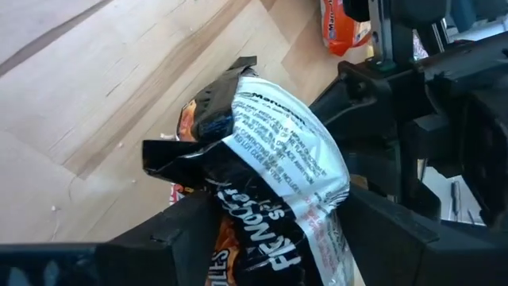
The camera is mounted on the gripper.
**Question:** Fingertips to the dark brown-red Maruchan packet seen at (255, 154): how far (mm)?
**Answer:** 36 millimetres

